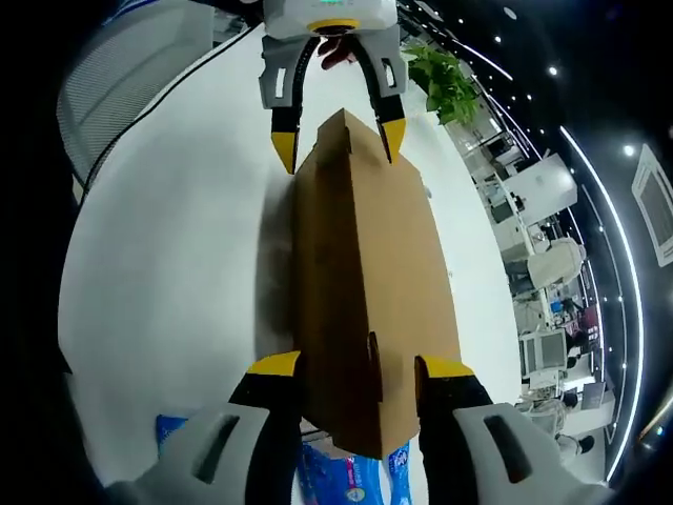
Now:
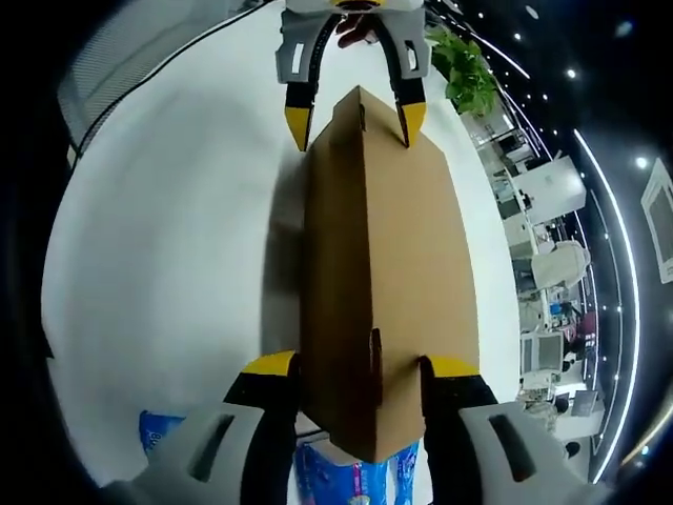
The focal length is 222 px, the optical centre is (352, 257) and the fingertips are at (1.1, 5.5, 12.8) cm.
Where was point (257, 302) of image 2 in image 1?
[251, 314]
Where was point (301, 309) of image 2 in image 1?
[294, 320]
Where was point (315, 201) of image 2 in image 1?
[304, 220]
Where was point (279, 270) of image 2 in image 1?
[270, 285]
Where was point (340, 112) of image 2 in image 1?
[325, 133]
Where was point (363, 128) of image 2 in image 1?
[349, 151]
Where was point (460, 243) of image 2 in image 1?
[438, 256]
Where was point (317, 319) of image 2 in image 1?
[312, 326]
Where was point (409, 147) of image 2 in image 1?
[391, 163]
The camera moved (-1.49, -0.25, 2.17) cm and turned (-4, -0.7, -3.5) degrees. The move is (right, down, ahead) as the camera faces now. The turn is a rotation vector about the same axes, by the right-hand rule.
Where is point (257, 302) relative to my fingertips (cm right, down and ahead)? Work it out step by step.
In image 1: (251, 314)
Lens distortion: too large to triangulate
Estimated depth ≈ 16.0 cm
Right of the camera ≈ -7.5 cm
Down from the camera ≈ 3.6 cm
From the fingertips = (right, down, depth) − fingertips = (-7.5, 3.6, 16.0) − (1.1, 5.5, 12.8) = (-8.6, -1.9, 3.2) cm
Is that point where the fingertips would close? no
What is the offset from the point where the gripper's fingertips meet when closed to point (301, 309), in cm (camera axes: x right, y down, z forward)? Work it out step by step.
In image 1: (294, 320)
Lens distortion: small
Corrected for the turn = (294, 320) rotated by (4, 0.7, 3.5) degrees = (295, 300)
Parallax in y = 300 − 309 = -9 px, too small to triangulate
Estimated depth ≈ 17.7 cm
Right of the camera ≈ -4.3 cm
Down from the camera ≈ 4.4 cm
From the fingertips = (right, down, depth) − fingertips = (-4.3, 4.4, 17.7) − (1.1, 5.5, 12.8) = (-5.4, -1.1, 4.9) cm
Is that point where the fingertips would close? no
